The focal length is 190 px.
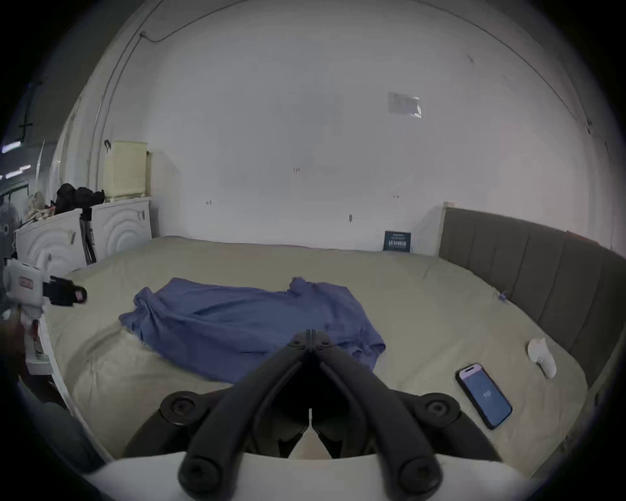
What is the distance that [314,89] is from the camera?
0.90 metres

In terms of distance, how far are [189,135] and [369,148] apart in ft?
4.37

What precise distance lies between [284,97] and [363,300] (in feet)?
4.15

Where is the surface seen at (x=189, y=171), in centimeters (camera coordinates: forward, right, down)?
(112.7, -94.7, -61.0)

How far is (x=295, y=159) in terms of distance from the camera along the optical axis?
1.04m

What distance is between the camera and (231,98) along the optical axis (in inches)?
37.32

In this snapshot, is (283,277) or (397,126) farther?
(397,126)

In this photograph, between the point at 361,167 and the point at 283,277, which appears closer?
the point at 283,277

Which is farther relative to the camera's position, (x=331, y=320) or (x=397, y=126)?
(x=397, y=126)

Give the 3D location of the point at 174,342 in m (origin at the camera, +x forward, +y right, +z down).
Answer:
(0.288, -0.294, 0.193)

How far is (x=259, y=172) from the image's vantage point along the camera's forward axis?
1.08 meters

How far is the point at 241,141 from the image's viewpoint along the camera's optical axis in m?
1.04

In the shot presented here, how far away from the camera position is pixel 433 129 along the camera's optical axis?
871 millimetres

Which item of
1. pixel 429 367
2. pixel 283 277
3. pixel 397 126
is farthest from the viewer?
pixel 397 126

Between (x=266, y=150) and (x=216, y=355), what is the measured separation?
3.713 ft

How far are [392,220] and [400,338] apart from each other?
86.6 centimetres

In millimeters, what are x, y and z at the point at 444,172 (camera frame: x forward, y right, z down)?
(939, 855, -511)

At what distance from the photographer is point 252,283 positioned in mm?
596

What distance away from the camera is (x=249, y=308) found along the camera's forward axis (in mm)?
439

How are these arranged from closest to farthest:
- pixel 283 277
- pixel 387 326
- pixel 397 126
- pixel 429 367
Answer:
pixel 429 367
pixel 387 326
pixel 283 277
pixel 397 126

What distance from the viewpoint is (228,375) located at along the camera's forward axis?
0.25 m

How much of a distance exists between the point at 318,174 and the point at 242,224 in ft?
1.97

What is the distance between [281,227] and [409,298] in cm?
87.2
